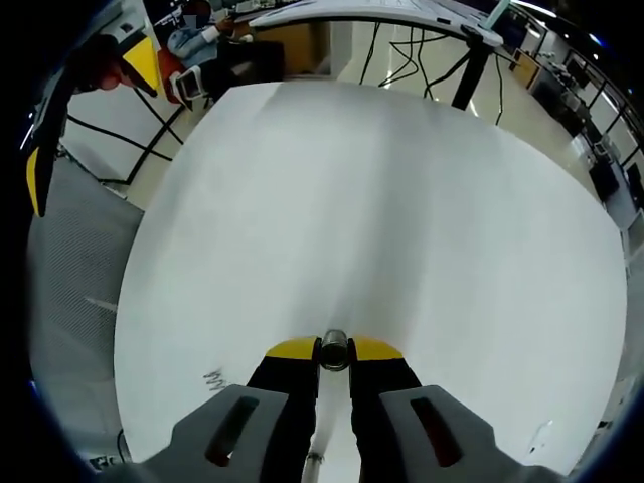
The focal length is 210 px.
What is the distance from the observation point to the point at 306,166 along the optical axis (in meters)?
0.20

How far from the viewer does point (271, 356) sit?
81 millimetres

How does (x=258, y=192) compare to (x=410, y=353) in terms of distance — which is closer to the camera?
(x=410, y=353)

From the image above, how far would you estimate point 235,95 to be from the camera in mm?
260

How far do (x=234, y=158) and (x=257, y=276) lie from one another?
13.9 centimetres

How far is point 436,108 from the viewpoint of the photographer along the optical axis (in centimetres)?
23.3

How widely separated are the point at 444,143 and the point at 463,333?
0.685 ft

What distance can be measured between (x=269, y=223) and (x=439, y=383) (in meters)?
0.20

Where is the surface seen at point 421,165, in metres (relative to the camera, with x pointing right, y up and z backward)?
(0.094, 0.083, -0.196)

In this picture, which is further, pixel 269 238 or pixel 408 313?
pixel 269 238

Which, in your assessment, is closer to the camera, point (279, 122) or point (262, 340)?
point (262, 340)

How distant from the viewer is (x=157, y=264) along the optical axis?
171 mm

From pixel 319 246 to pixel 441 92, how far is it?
2.22 m

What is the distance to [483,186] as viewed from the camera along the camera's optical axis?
188mm

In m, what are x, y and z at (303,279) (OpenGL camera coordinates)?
(-0.021, -0.026, -0.163)

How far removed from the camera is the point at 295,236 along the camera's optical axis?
17.5cm

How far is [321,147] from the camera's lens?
20.7cm

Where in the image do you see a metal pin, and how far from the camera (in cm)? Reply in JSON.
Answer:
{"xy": [334, 350], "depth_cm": 10.1}
